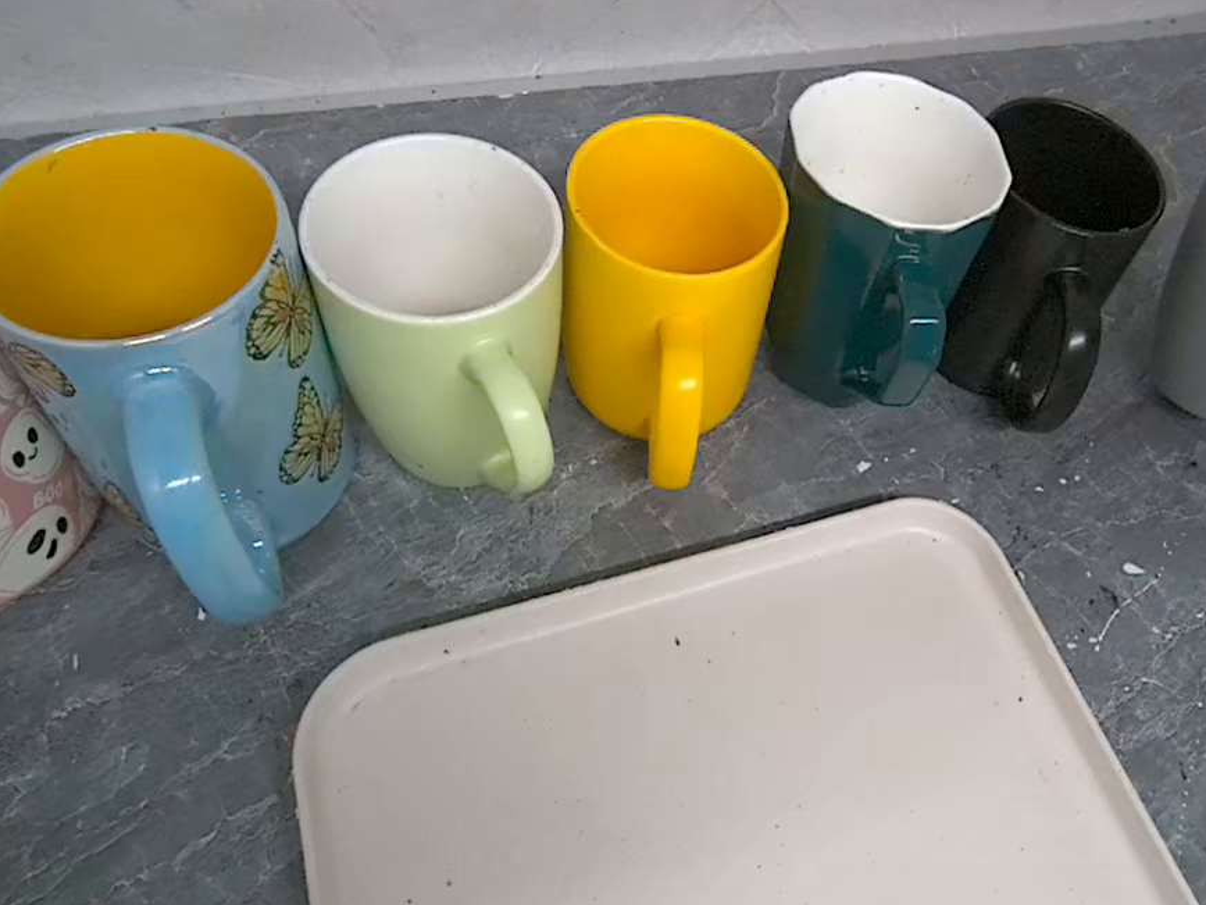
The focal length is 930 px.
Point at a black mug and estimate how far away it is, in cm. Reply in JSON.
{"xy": [1088, 196], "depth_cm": 42.4}
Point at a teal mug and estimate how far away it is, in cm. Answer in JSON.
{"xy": [894, 167], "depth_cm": 39.2}
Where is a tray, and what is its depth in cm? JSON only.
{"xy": [727, 780], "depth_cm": 32.5}
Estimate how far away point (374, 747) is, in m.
0.313
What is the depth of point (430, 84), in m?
0.522
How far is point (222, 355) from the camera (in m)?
0.264
